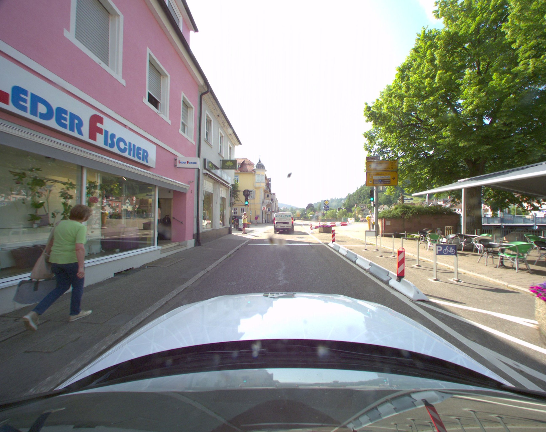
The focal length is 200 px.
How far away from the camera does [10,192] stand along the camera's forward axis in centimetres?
381

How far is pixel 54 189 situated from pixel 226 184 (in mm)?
10197

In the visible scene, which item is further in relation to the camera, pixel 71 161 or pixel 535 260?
pixel 535 260

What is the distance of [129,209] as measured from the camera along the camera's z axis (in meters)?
6.92

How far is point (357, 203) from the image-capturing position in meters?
39.1

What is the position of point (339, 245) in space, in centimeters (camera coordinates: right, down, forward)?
(316, 152, 1038)

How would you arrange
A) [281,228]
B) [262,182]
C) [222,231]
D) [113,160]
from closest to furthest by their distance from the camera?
[113,160], [222,231], [281,228], [262,182]

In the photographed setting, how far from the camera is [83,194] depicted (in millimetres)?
5154

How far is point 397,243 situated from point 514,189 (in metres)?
5.24

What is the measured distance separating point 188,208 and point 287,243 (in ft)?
17.0

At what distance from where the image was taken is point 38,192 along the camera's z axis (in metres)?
4.21

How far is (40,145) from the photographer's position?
3.39 m

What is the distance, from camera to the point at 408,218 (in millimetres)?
14777

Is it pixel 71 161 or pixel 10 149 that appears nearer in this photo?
pixel 10 149

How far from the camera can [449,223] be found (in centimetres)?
1467

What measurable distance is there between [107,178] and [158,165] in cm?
145

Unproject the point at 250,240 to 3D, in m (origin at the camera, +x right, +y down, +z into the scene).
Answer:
(-1.67, 1.59, 12.75)

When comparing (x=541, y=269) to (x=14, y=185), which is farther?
(x=541, y=269)

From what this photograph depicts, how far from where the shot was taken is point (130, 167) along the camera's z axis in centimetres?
545

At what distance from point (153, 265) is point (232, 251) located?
3199mm

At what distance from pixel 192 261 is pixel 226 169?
321 inches

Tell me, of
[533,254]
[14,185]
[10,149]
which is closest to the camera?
[10,149]

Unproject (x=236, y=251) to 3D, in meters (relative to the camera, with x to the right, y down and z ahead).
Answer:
(-1.77, 1.58, 8.82)
